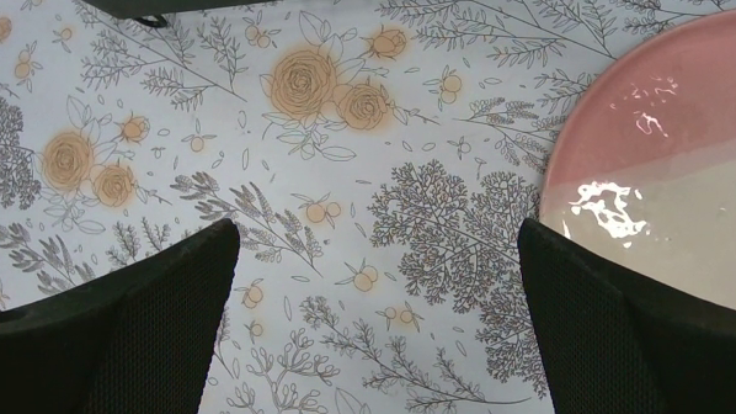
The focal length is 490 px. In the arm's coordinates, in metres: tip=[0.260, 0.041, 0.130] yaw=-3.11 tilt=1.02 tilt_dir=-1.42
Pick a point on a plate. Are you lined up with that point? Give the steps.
Plate: at (660, 178)
Spot straight below the gripper: (423, 231)
Error right in the image: about 0.119 m
Error up in the image: about 0.025 m
Image right, in the arm's axes = (cos(yaw), sin(yaw)) = (cos(-3.11), sin(-3.11)) = (-1.000, -0.032)
Image up, in the arm's axes = (-sin(yaw), cos(yaw)) = (0.032, -1.000)
Move = error right * image right + error up * image up = 0.119 * (-1.000, -0.032) + 0.025 * (0.032, -1.000) = (-0.118, -0.029) m
Target = tip + move = (0.260, 0.041) + (-0.118, -0.029) = (0.142, 0.012) m
Distance to move = sqrt((-0.118)^2 + (-0.029)^2) = 0.122 m
Lined up (within 0.02 m)? 0.122 >= 0.02, so no
